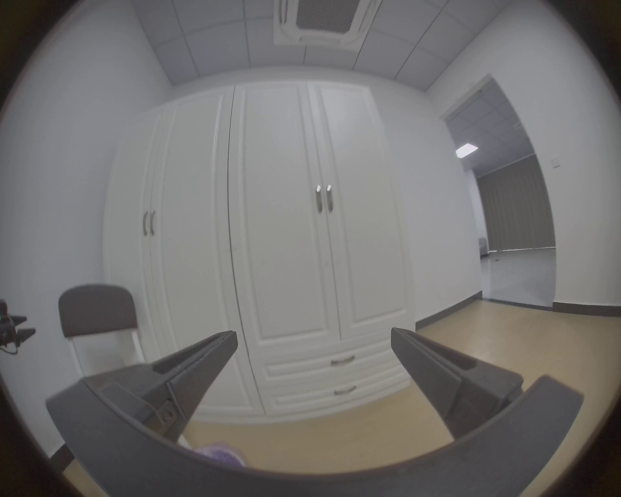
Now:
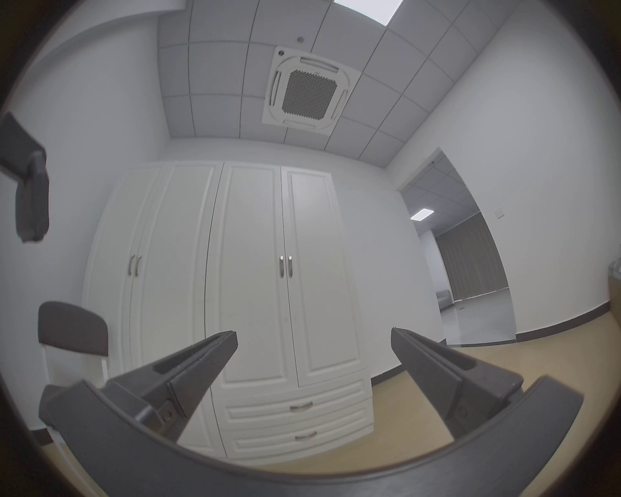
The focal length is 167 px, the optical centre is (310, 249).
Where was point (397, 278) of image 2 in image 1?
[443, 218]
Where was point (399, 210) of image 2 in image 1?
[444, 142]
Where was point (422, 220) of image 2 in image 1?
[464, 157]
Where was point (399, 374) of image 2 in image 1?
[434, 322]
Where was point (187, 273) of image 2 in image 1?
[206, 219]
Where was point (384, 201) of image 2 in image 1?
[428, 129]
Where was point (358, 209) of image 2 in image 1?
[399, 136]
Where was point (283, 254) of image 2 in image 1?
[320, 184]
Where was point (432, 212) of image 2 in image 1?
[476, 148]
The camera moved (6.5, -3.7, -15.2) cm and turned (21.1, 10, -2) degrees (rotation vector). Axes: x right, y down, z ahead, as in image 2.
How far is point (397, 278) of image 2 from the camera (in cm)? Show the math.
In image 1: (443, 218)
Lens distortion: too large to triangulate
Depth by eye ≈ 172.8 cm
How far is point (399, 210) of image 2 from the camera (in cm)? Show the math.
In image 1: (444, 142)
Lens distortion: too large to triangulate
Depth by eye ≈ 226.5 cm
